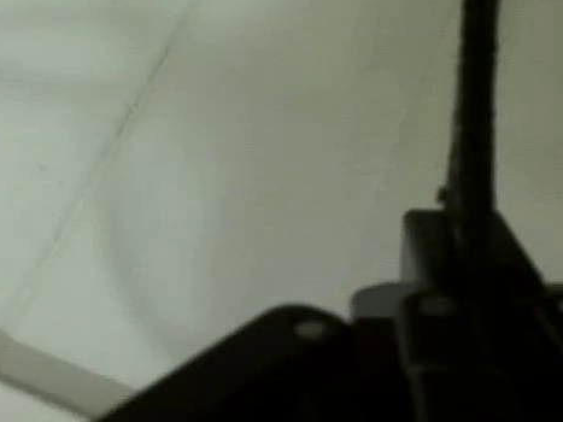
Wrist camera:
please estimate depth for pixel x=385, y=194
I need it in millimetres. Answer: roughly 259 mm
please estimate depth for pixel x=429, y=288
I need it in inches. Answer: roughly 5.3 in
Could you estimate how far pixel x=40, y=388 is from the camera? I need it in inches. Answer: roughly 9.2 in
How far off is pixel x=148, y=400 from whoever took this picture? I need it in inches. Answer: roughly 4.2 in
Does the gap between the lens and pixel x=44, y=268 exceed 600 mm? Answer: nope
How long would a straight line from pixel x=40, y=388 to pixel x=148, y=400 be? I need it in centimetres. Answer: roughly 13.9 cm
